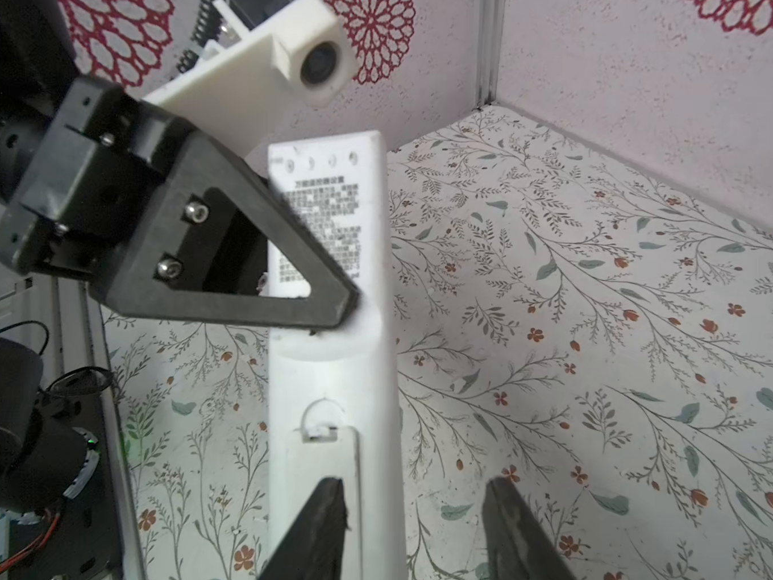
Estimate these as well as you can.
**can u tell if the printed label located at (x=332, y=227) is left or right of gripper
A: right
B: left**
B

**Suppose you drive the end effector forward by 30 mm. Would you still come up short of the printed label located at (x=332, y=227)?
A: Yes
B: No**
A

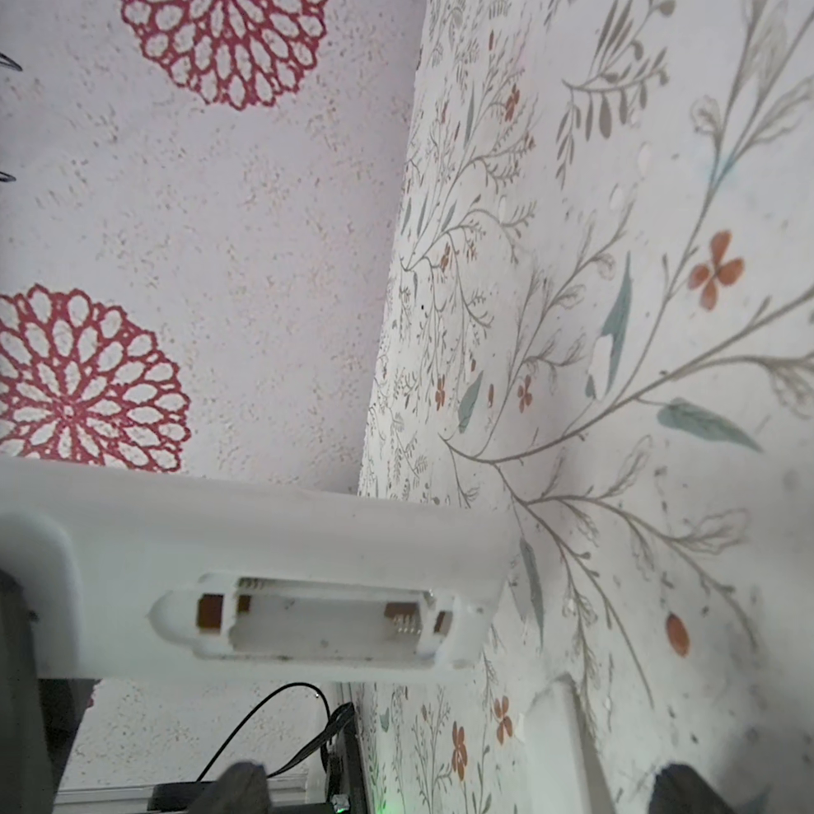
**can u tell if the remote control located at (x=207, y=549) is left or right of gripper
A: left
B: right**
A

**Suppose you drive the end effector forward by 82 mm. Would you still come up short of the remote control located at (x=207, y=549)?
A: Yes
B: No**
B

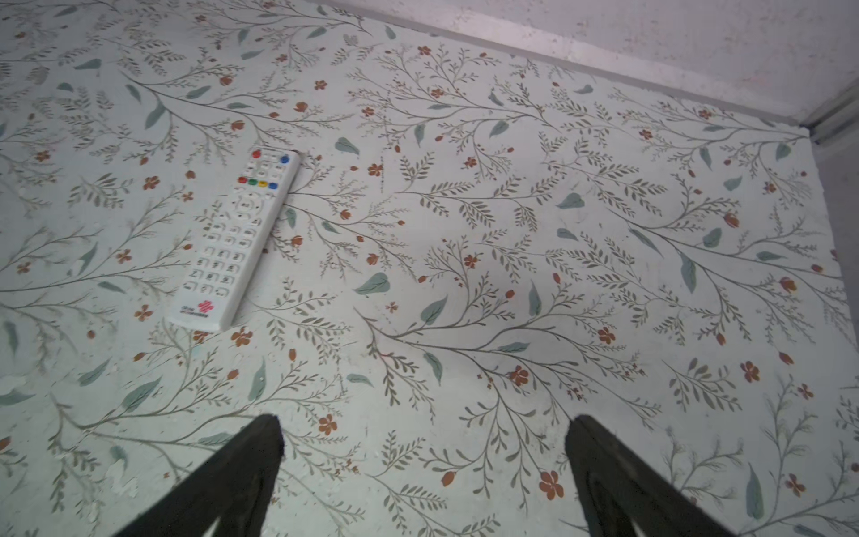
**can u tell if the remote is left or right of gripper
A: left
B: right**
A

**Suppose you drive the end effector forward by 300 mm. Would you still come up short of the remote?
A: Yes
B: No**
B

